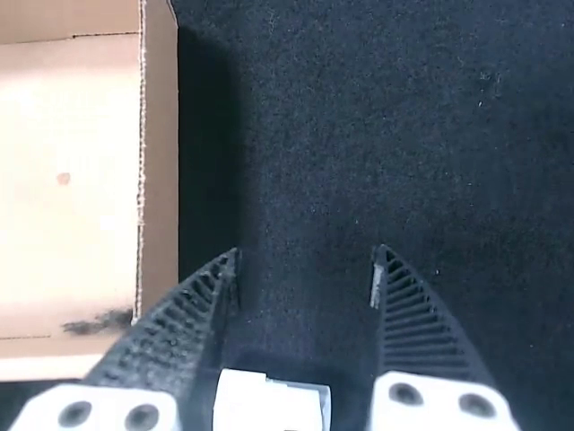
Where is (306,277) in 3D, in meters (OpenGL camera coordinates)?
(0.010, -0.028, -0.169)

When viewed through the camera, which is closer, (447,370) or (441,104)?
(447,370)

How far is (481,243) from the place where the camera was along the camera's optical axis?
16.8cm

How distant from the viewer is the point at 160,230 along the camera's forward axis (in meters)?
0.15

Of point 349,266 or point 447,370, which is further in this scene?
point 349,266

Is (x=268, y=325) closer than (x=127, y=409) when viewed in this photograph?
No

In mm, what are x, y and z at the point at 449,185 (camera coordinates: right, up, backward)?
(71, 11, -174)

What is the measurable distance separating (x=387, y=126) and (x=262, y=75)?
6.2 centimetres

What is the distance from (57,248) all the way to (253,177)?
9.2cm

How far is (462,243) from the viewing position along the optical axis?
0.552ft

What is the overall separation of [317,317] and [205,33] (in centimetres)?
14.1

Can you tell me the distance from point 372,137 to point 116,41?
0.13 m

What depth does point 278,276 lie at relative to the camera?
0.17m

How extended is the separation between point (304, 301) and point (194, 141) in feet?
0.28

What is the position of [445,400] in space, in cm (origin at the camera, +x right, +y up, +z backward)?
(3.0, -3.4, -7.4)

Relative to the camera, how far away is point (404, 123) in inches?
7.11

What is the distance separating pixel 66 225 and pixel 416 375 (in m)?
0.16

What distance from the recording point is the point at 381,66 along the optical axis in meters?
0.19

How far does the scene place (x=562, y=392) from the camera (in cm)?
15.9

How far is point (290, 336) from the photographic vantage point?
16.5cm

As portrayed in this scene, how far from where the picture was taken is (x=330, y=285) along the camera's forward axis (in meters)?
0.17
